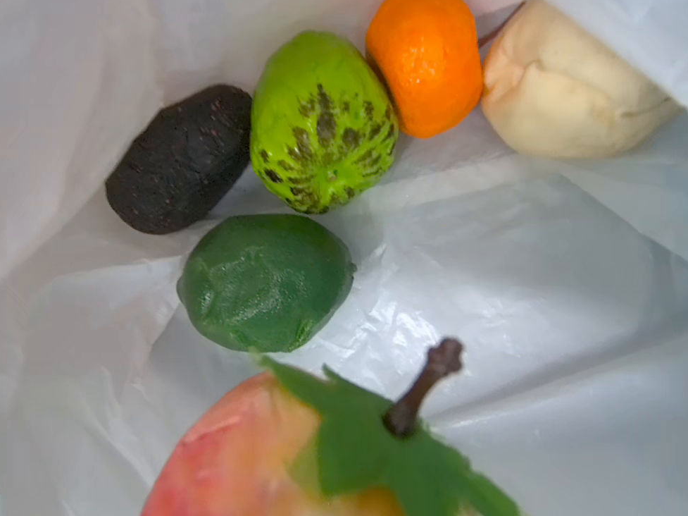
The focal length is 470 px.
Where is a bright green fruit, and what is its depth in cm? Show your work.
Position in the image: (324, 125)
Edges: (254, 168), (379, 78)
Size in the image = sqrt((379 - 254)**2 + (168 - 78)**2) = 154 px
Real size ~ 6.6 cm
Distance from the camera = focal length * real size / size in the image = 470 * 6.6 / 154 = 20.1 cm
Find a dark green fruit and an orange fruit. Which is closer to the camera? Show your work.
Dark green fruit: at (268, 274), depth ~ 21.5 cm
Orange fruit: at (423, 27), depth ~ 19.4 cm
Comparison: 19.4 < 21.5
Closer: orange fruit
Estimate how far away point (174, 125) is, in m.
0.24
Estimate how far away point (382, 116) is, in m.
0.21
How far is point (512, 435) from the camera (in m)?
0.23
